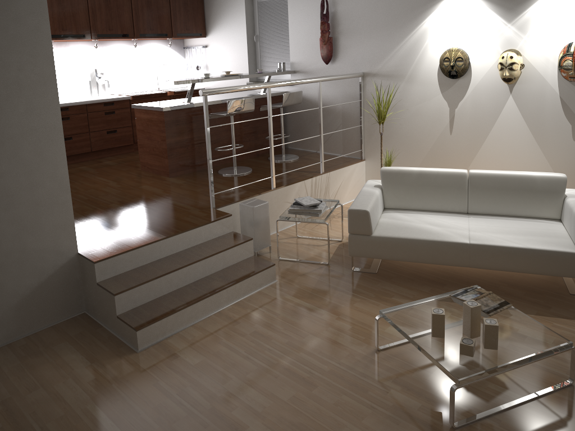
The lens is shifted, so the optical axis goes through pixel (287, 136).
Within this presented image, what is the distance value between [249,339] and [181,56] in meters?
5.86

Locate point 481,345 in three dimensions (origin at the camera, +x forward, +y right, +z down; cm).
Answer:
(255, 101, 108)

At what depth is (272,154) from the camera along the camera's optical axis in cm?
481

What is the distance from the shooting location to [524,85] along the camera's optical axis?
14.9ft

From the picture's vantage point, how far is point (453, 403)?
230 centimetres

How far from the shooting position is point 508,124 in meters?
4.71

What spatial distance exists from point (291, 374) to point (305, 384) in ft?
0.37

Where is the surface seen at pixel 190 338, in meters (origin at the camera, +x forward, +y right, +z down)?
(3.16, -0.63, 1.30)

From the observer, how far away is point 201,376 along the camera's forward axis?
2.79 metres

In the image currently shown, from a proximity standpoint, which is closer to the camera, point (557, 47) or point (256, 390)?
point (256, 390)

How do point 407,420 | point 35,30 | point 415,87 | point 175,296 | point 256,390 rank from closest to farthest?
point 407,420
point 256,390
point 35,30
point 175,296
point 415,87

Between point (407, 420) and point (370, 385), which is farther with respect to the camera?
point (370, 385)

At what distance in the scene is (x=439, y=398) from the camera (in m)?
2.54

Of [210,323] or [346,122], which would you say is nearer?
[210,323]

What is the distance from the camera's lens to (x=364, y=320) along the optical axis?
328 cm

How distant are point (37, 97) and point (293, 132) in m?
3.92

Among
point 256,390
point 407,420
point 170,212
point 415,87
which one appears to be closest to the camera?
point 407,420

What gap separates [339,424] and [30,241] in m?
2.24

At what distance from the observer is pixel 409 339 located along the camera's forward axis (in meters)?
2.66

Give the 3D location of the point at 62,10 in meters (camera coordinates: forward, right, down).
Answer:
(6.11, -2.79, -1.57)

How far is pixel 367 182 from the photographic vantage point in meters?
4.48

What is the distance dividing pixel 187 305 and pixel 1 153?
153cm

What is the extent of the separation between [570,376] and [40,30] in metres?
3.71
